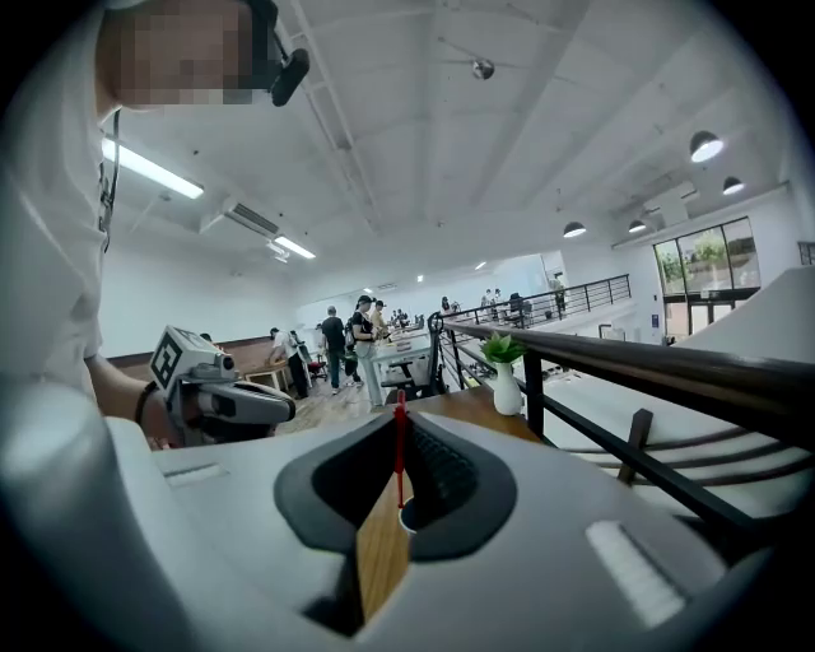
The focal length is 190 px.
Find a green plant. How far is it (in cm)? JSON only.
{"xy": [499, 349], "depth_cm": 63.1}
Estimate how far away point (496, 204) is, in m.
4.167
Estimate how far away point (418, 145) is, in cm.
220.6
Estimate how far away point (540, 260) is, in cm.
538.1
